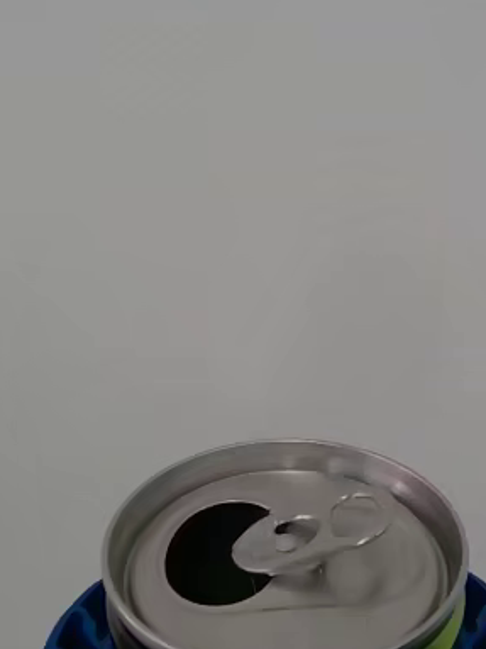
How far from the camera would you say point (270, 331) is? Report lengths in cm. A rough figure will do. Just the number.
20

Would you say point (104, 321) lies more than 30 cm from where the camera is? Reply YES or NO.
NO

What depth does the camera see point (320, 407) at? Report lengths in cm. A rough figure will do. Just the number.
20

